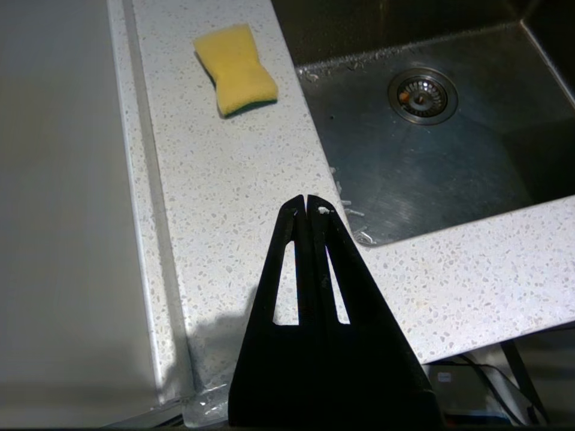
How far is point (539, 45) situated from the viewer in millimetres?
679

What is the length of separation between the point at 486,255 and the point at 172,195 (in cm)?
28.0

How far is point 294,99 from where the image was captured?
0.39 metres

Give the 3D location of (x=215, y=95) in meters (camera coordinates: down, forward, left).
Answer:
(-0.122, 0.393, 0.073)

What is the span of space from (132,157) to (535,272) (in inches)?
13.77

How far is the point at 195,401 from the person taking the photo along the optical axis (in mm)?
287

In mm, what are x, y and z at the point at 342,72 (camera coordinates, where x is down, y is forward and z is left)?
(-251, 689, -97)

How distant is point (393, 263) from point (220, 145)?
19.3cm

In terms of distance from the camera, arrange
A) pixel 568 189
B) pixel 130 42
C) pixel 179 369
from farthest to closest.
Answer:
pixel 568 189
pixel 130 42
pixel 179 369

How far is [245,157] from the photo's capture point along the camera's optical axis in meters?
0.37

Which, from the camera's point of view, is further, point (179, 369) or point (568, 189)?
point (568, 189)

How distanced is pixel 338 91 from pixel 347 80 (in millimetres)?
28

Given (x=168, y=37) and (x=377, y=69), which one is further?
(x=377, y=69)

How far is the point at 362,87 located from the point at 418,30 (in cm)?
14.8

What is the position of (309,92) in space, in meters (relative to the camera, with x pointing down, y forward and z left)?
(-0.214, 0.680, -0.039)

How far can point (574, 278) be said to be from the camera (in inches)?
12.88

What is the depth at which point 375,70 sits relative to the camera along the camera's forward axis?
68.9 centimetres

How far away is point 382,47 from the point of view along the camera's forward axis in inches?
27.37

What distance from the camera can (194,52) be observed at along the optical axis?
0.41 metres

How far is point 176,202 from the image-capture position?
350mm

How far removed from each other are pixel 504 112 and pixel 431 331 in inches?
19.52

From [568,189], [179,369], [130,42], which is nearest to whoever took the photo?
[179,369]

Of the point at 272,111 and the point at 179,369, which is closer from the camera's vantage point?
the point at 179,369
